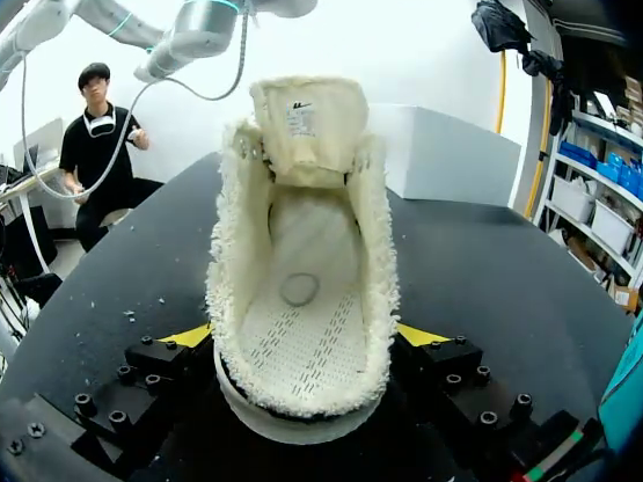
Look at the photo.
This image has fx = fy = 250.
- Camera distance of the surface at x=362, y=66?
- About 128.2 centimetres from the camera.
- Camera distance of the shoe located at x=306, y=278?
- About 15.4 centimetres from the camera.
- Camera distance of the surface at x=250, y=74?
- About 123.1 centimetres from the camera.
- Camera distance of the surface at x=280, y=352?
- About 10.3 centimetres from the camera.
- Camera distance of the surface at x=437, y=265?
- About 20.1 centimetres from the camera.
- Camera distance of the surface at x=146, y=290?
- About 13.7 centimetres from the camera.
